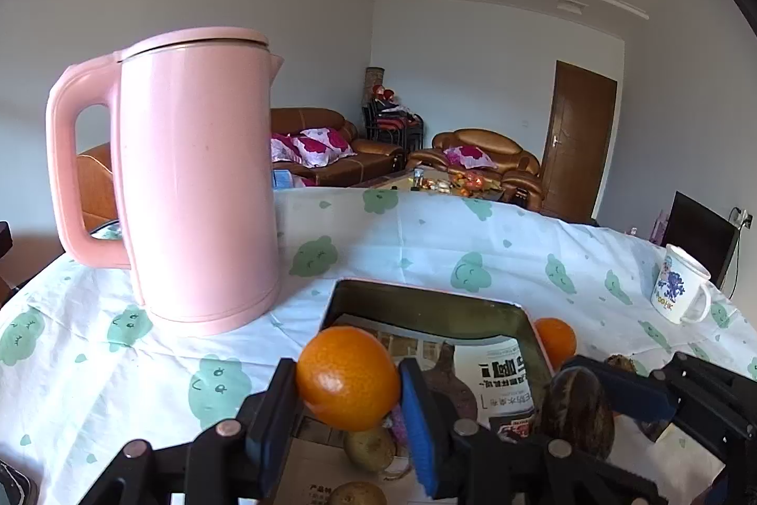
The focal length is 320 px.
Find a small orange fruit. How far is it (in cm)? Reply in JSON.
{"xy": [346, 373], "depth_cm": 10.2}
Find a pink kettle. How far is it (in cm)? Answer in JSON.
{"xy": [186, 96], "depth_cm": 15.6}
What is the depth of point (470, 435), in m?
0.073
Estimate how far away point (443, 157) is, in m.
3.169
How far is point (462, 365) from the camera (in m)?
0.227
